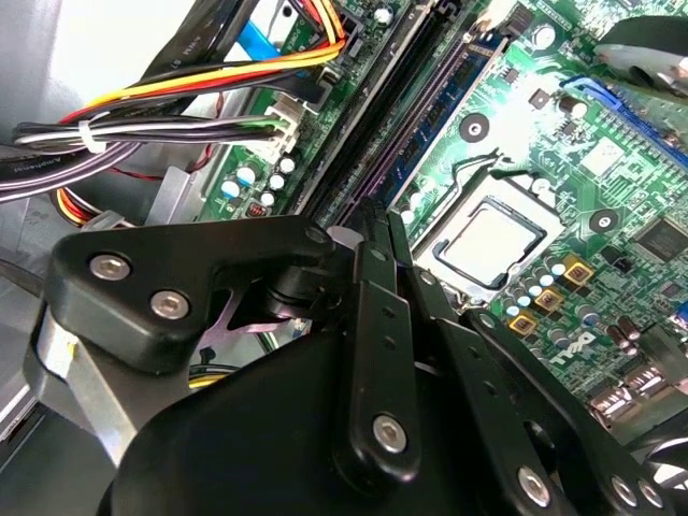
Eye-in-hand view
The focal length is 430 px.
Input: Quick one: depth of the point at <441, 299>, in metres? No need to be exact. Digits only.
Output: 0.12
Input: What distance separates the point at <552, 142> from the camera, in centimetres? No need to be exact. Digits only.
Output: 17
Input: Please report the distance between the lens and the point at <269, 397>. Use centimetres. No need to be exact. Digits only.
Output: 7
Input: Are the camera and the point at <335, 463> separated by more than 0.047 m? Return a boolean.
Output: true
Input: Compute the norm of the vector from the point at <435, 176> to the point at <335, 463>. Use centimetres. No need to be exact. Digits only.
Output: 14
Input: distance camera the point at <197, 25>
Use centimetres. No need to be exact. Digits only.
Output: 11
